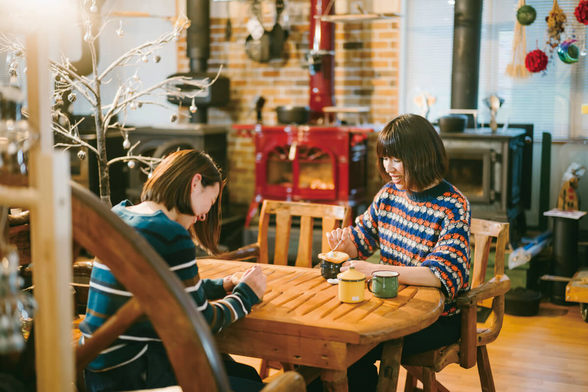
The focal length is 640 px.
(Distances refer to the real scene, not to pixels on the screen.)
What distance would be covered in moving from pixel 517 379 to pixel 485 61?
2503mm

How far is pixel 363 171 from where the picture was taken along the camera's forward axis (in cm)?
458

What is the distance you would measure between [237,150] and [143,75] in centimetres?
109

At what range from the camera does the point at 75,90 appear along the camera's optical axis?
546 cm

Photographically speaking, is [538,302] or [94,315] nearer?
[94,315]

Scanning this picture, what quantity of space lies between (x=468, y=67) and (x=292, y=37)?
4.57 ft

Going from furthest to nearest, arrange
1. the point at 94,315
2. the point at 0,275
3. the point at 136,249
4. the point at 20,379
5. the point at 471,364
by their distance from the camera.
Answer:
1. the point at 471,364
2. the point at 94,315
3. the point at 20,379
4. the point at 136,249
5. the point at 0,275

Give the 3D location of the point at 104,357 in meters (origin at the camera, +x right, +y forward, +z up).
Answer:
(-0.45, 1.51, -0.38)

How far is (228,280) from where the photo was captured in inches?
74.7

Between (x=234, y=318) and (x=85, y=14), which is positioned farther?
(x=85, y=14)

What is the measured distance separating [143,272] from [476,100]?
12.0 feet

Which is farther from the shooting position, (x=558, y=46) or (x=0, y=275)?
(x=558, y=46)

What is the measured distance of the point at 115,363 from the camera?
1.50 metres

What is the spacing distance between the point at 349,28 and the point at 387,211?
2.76 metres

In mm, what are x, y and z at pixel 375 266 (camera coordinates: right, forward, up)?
(248, 1965, -216)

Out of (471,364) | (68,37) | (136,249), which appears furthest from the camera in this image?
(68,37)

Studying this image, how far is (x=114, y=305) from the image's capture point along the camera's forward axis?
4.84 ft

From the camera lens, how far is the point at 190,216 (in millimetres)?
1705

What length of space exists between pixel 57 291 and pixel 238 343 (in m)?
0.85

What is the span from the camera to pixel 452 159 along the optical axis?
4.12m

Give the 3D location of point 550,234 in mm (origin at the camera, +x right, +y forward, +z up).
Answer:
(1698, 4262, -255)

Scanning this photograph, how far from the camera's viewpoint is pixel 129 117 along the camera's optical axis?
18.6ft

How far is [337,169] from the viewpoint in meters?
4.28
